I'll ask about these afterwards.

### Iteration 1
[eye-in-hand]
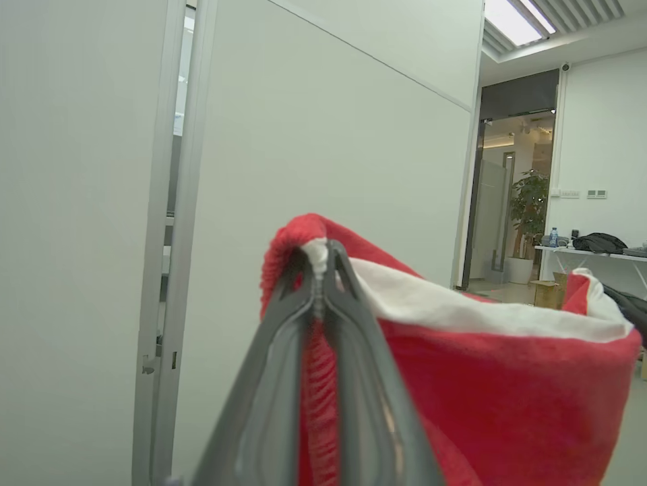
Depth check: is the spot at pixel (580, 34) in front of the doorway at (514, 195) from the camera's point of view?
yep
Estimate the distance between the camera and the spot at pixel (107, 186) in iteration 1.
0.53 m
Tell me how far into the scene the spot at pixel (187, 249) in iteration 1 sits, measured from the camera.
0.63 m

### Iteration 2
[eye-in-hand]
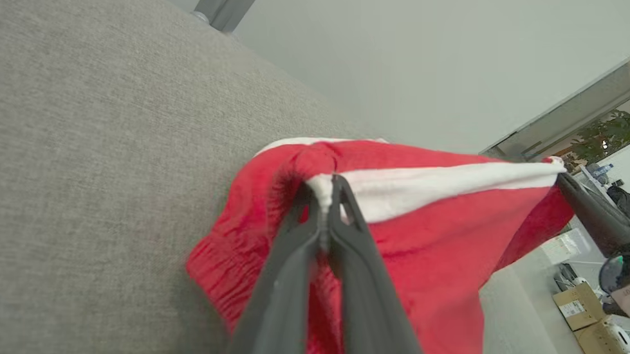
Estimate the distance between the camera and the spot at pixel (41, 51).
0.14 m

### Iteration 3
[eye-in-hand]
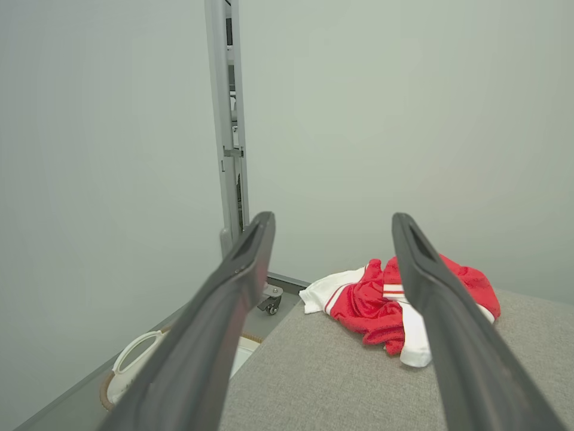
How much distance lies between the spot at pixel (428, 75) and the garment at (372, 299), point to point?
0.53 m
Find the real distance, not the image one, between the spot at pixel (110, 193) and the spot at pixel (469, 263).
0.84 m
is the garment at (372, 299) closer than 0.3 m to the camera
nope
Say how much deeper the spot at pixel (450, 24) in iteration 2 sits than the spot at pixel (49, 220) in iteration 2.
0.56 m
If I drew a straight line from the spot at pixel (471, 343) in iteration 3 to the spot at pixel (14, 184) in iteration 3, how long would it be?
0.65 m
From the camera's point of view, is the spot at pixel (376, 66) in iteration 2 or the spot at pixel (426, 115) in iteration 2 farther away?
the spot at pixel (426, 115) in iteration 2
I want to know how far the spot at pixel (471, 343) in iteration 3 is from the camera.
0.06 m
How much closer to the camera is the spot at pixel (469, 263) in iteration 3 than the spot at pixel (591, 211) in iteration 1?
2.38 m
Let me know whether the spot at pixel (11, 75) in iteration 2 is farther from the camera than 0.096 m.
yep
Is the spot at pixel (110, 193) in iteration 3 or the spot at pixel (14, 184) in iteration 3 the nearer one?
the spot at pixel (14, 184) in iteration 3
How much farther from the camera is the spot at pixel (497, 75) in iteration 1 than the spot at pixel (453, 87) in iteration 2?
2.54 m
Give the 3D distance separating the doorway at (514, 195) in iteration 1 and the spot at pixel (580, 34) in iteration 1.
1.69 m
